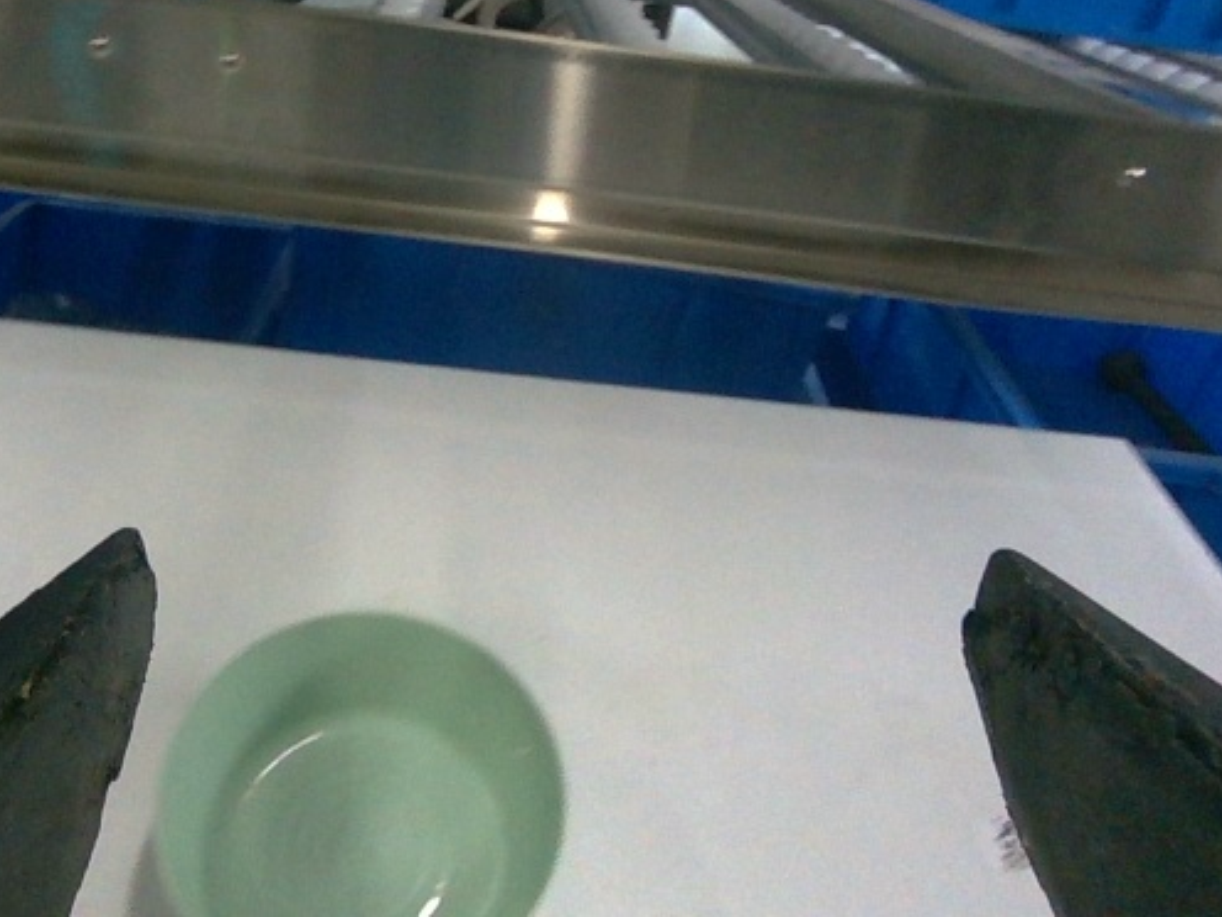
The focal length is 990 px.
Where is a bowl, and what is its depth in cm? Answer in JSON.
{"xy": [358, 775], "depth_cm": 33.8}
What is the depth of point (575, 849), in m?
0.324
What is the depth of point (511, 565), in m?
0.425
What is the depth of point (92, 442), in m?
0.455
